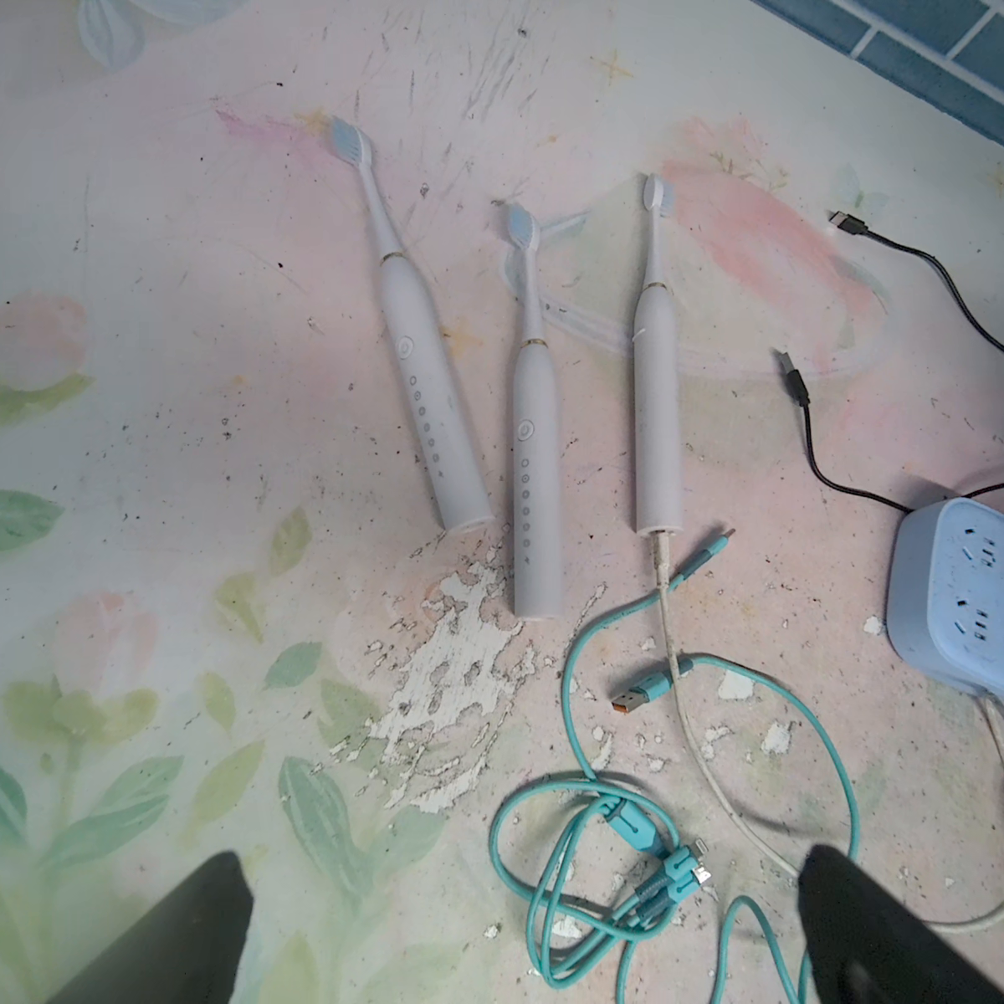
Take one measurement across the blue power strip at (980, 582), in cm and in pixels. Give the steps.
True span ~ 10.0 cm
Edges: (965, 690), (991, 510)
Apparent span = sqrt((991 - 965)**2 + (690 - 510)**2) = 182 px
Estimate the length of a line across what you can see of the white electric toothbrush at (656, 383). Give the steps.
True span ~ 20.5 cm
Edges: (653, 175), (659, 531)
Apparent span = sqrt((659 - 653)**2 + (531 - 175)**2) = 356 px
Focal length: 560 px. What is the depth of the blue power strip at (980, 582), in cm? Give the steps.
Depth = focal length * true span / apparent span = 560 * 10.0 / 182 = 30.8 cm
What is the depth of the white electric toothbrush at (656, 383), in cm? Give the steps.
Depth = focal length * true span / apparent span = 560 * 20.5 / 356 = 32.2 cm
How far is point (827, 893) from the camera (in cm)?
8.3
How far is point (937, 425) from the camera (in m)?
0.38
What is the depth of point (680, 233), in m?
0.35
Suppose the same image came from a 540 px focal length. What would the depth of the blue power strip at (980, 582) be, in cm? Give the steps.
Depth = focal length * true span / apparent span = 540 * 10.0 / 182 = 29.7 cm
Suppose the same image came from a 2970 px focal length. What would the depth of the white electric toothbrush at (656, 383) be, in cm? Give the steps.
Depth = focal length * true span / apparent span = 2970 * 20.5 / 356 = 171.0 cm
